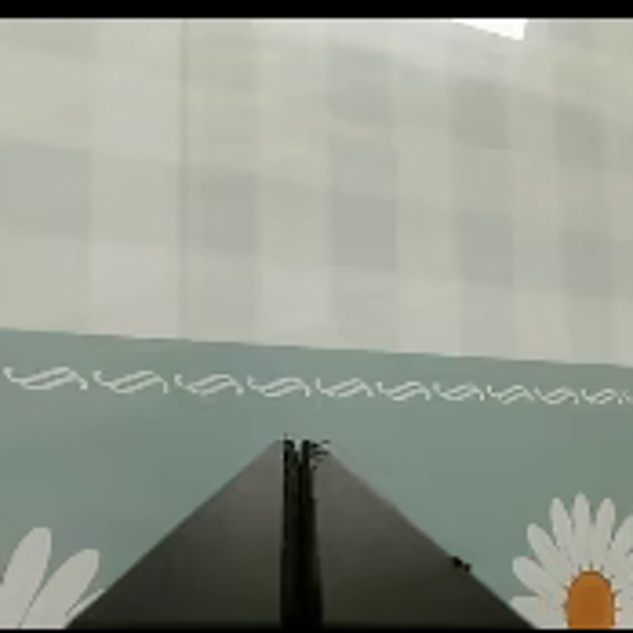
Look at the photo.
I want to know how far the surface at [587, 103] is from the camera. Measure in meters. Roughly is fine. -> approximately 0.53 m
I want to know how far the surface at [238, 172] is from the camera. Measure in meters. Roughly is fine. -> approximately 0.40 m
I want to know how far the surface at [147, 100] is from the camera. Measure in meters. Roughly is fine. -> approximately 0.38 m
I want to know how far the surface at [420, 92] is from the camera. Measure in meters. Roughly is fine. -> approximately 0.46 m
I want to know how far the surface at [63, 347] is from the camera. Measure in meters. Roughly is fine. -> approximately 0.35 m
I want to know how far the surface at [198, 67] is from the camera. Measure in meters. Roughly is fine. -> approximately 0.40 m
